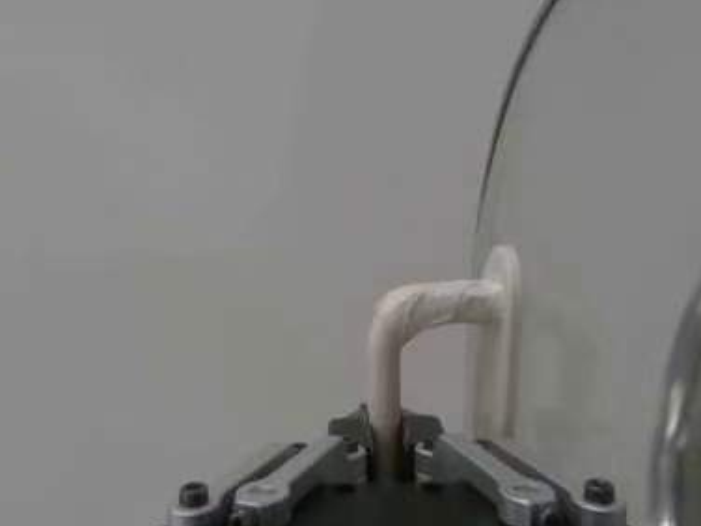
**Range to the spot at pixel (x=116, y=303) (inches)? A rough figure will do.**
around 21 in

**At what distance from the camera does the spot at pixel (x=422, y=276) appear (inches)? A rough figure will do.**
around 21 in

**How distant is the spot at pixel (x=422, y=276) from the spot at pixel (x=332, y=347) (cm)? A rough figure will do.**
around 10 cm

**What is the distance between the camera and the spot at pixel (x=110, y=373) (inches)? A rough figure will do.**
around 21 in

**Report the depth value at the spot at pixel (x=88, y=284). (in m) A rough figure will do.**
around 0.53 m

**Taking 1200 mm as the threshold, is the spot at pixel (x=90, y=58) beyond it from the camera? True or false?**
false

